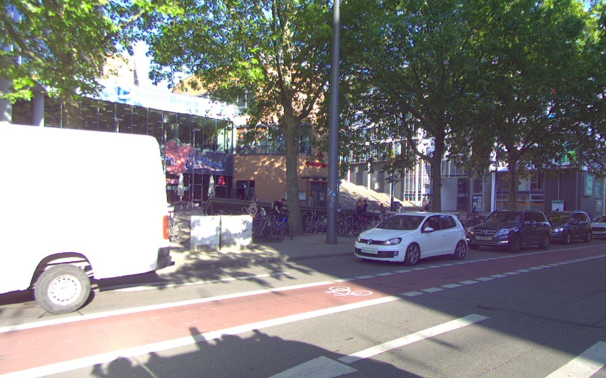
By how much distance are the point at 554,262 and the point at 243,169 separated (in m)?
37.0

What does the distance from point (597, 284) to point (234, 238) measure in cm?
909

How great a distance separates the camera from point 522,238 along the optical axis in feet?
51.0

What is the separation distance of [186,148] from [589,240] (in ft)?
116

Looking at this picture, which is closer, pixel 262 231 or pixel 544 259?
pixel 544 259

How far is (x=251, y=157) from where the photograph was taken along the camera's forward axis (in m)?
45.7

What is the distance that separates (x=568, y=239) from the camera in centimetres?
2002

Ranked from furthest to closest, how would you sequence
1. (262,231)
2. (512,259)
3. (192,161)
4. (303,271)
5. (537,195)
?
(537,195)
(192,161)
(262,231)
(512,259)
(303,271)

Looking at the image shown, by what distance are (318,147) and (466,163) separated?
21.8 meters

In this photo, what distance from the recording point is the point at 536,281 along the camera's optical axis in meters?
8.58

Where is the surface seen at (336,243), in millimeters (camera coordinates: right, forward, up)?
(1214, 15073, -1919)

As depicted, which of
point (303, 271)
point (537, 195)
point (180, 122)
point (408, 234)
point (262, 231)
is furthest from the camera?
point (537, 195)

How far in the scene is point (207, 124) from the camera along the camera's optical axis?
49.4m

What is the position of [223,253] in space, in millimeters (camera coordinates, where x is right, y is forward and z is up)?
(-2262, 11555, -1749)

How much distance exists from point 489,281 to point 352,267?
10.6 ft

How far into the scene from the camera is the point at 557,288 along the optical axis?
7.95 m

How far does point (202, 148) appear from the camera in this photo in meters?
44.2

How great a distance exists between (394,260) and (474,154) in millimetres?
26696

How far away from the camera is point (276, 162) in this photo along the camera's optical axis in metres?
45.1

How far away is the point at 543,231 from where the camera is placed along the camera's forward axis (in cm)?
1665

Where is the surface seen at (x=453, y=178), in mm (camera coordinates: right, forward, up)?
(28096, 77848, 1842)

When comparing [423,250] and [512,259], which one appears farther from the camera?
[512,259]

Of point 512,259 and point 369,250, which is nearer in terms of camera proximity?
point 369,250
